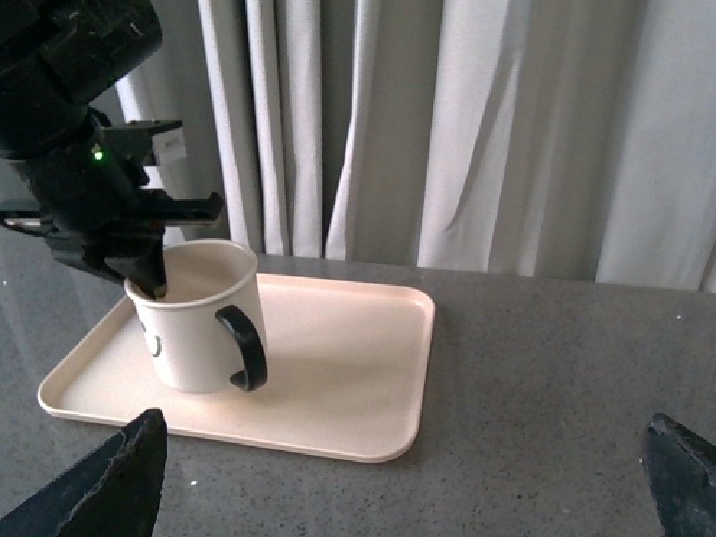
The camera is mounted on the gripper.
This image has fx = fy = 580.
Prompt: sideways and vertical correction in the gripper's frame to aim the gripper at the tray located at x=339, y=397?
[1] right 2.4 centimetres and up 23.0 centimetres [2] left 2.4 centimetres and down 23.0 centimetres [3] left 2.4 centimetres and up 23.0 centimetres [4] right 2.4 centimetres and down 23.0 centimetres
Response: 2

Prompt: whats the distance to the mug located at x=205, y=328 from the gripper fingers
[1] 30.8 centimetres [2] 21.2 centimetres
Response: 1

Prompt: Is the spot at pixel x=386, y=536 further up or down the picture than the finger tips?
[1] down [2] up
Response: 1

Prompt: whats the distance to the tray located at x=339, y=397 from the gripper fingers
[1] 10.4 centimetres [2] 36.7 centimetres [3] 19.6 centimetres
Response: 2

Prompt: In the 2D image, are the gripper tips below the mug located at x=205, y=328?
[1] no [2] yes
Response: 2

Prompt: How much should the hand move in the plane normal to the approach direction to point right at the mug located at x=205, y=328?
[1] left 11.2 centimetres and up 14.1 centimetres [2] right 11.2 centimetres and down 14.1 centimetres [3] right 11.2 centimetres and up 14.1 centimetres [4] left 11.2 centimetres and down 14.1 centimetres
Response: 4

